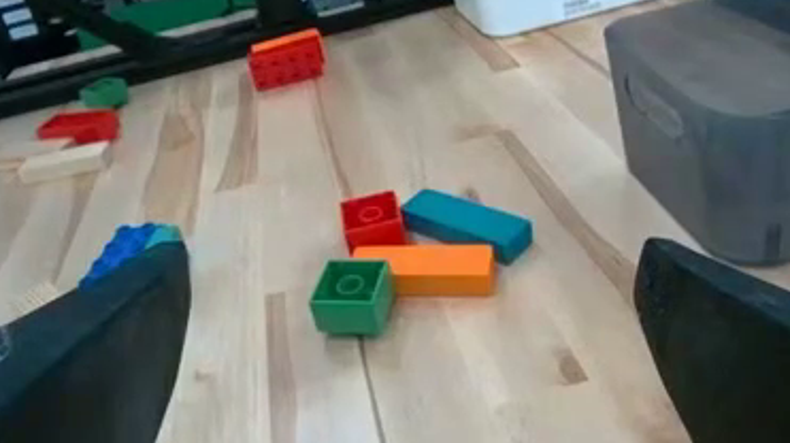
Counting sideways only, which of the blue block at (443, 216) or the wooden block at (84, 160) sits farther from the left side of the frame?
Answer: the blue block
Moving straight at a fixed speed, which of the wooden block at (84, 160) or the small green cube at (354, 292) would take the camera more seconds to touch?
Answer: the wooden block
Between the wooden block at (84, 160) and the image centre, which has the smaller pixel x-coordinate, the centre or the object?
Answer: the object
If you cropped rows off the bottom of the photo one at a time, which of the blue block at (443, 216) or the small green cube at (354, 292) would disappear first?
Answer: the small green cube
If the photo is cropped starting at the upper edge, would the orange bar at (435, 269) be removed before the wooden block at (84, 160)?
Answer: no
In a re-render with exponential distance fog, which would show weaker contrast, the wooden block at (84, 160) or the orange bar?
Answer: the wooden block
